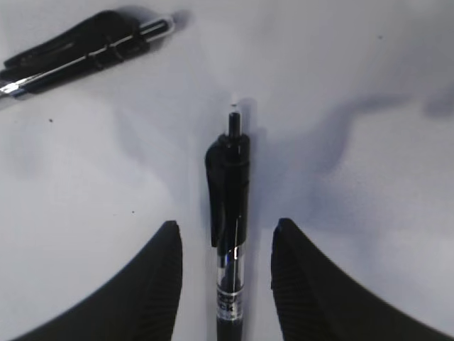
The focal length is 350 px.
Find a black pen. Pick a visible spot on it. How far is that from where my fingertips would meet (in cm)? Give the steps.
Where the fingertips would meet: at (225, 230), depth ≈ 12.1 cm
Black pen: at (228, 185), depth ≈ 12.5 cm
Ahead = object depth - fingertip depth = 12.5 - 12.1 = 0.4 cm
Right of the fingertips ≈ 0.1 cm
Down from the fingertips ≈ -1.5 cm
Straight-line distance = √(ahead² + right² + down²) = √(0.4² + 0.1² + (-1.5)²) = 1.6 cm
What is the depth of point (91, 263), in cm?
15.9
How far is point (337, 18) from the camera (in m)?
0.110
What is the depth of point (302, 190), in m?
0.135
